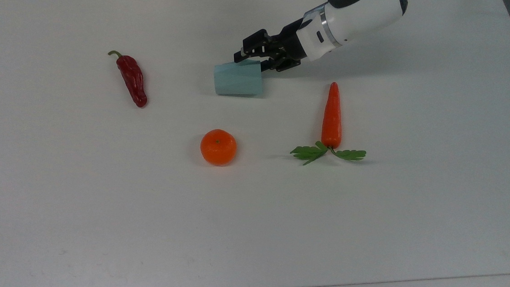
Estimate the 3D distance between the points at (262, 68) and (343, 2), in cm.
26.2
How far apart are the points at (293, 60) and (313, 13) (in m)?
0.153
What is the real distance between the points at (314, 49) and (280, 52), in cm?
12.6
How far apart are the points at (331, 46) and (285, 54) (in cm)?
12.2
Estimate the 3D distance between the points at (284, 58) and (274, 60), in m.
0.037
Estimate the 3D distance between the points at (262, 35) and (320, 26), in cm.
11.8
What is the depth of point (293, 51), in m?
0.802
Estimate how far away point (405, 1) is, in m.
0.693
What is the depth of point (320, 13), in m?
0.747
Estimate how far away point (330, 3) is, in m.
0.733
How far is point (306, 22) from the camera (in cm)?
74.4
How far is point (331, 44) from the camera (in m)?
0.755
